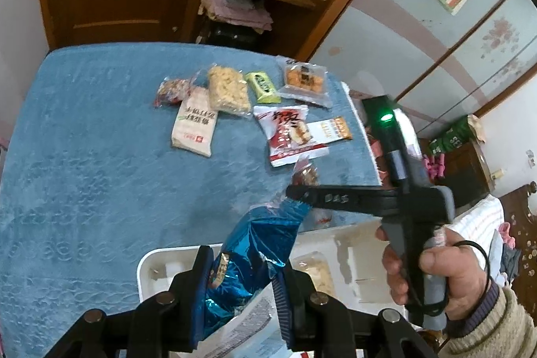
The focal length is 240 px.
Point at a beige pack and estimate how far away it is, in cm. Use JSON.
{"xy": [196, 126], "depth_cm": 33.6}
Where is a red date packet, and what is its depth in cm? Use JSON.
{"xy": [290, 133], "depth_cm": 34.4}
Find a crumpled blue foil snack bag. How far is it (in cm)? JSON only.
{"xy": [259, 235], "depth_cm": 9.1}
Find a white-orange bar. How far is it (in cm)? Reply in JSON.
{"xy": [333, 130], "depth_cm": 41.5}
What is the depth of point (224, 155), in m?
0.35
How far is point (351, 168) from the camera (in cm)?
41.9
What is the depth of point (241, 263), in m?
0.09
